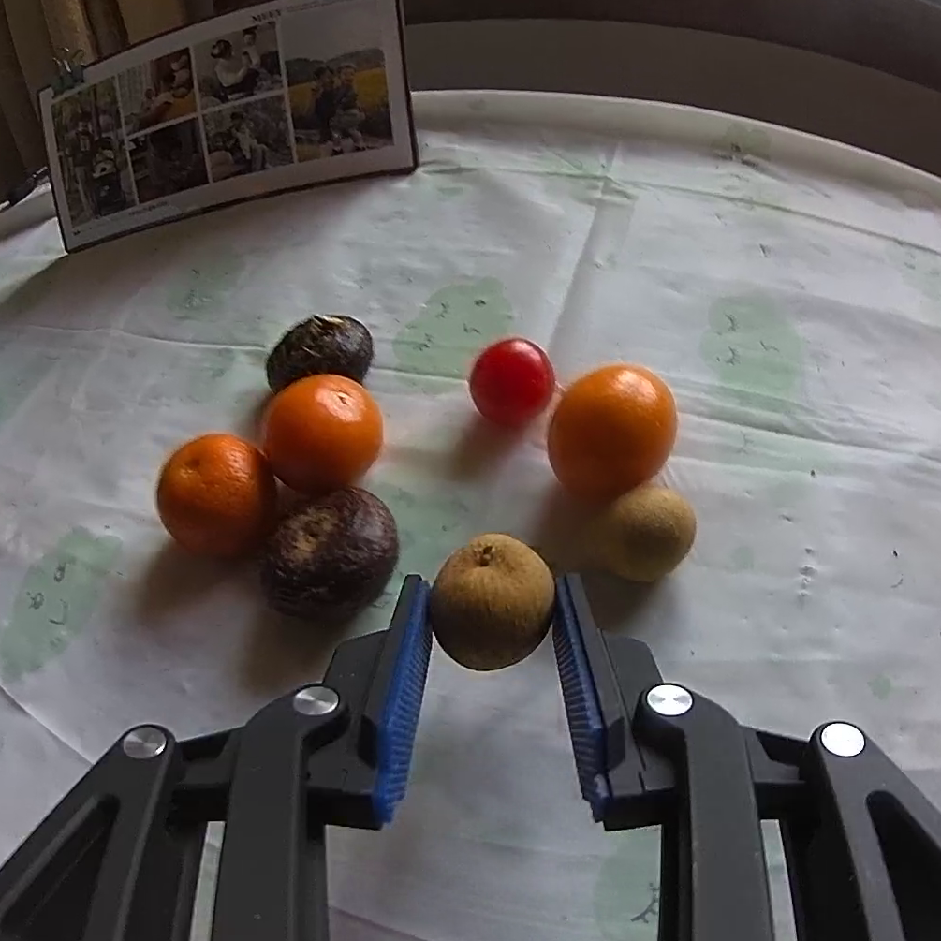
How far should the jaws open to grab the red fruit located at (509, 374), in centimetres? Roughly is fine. Best guess: 3 centimetres.
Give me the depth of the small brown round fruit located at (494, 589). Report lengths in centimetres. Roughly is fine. Estimated at 11 centimetres.
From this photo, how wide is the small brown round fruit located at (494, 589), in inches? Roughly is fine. Looks like 1 inch.
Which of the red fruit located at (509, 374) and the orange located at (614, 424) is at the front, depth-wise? The orange is in front.
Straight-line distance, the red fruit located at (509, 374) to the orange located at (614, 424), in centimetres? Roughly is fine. About 4 centimetres, straight-line.
